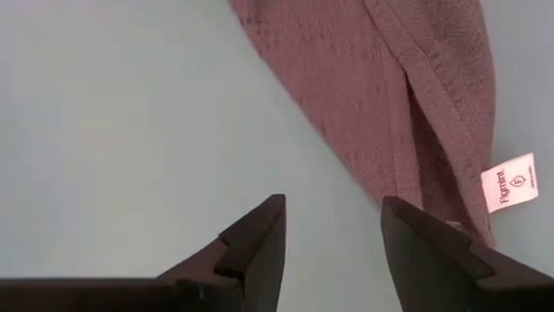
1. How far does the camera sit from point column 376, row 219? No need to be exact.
About 19 cm
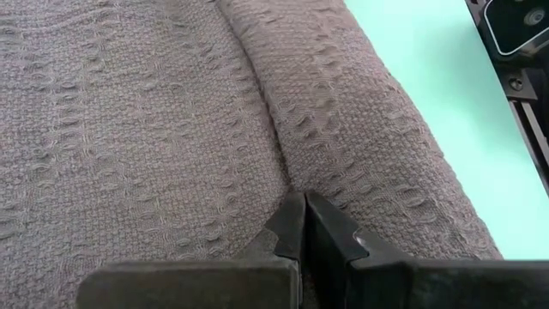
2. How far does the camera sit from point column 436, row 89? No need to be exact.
About 16 cm
